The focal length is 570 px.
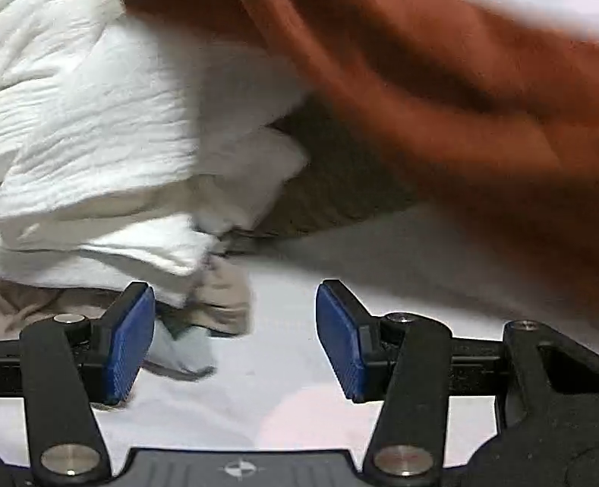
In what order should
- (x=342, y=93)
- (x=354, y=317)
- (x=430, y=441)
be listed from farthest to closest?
(x=342, y=93) → (x=354, y=317) → (x=430, y=441)

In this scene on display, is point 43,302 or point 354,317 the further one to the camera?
point 43,302

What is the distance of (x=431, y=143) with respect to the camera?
241 mm

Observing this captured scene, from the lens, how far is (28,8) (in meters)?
0.303

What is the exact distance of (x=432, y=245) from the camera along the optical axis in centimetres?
34.7

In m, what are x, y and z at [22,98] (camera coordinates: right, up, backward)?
(-0.166, 0.083, -0.297)

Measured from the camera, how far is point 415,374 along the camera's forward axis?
0.086m

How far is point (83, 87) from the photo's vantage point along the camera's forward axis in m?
0.287

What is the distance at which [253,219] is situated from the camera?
34.4 cm

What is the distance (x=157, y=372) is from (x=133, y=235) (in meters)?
0.077

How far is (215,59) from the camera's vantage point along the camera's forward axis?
29.2cm

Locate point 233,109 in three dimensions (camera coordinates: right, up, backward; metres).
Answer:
(-0.036, 0.074, -0.302)

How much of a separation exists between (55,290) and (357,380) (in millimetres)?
252

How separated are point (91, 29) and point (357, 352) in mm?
277

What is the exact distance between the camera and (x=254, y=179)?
0.338 meters

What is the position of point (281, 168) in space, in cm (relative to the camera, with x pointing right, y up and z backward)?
(-1.1, 4.7, -34.5)

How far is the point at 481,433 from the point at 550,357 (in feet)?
0.644

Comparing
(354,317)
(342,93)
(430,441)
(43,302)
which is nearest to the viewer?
(430,441)

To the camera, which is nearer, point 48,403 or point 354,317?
point 48,403

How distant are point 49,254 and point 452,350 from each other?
0.873 feet

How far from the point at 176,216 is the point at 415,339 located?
0.755 ft

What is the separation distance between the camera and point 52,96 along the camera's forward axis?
0.294m

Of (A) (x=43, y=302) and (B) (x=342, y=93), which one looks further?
(A) (x=43, y=302)
